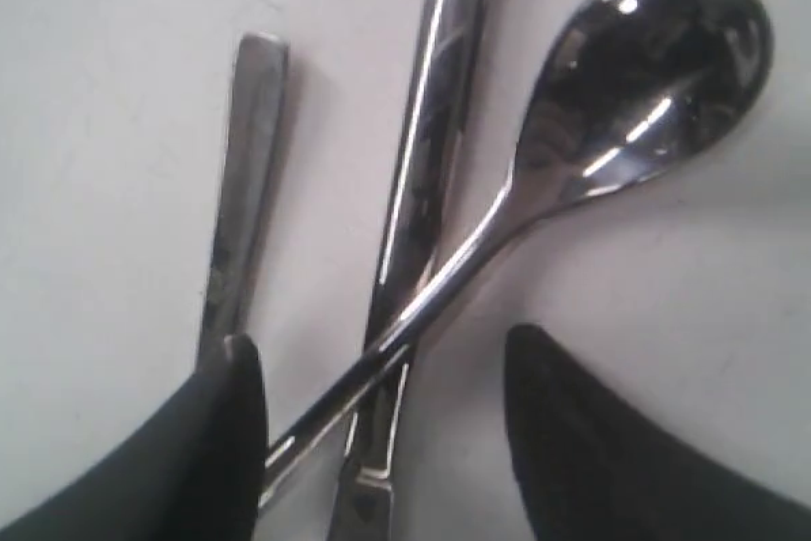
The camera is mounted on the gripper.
Operator: Gripper-to-knife at (417, 201) alignment offset, please. Report lengths in meters.
Robot: right: 0.009 m and up: 0.035 m
Operator: How far is the spoon at (648, 52) displaced sideways from the gripper fingers in meters?
Robot: right: 0.046 m
Operator: What is the forward (approach-axis) distance from the jaw tips to the spoon at (648, 52) in meters?
Robot: 0.013 m
Operator: How far ahead of the fingertips, in the direction they point, is the knife at (417, 201) in meters?
Robot: 0.018 m
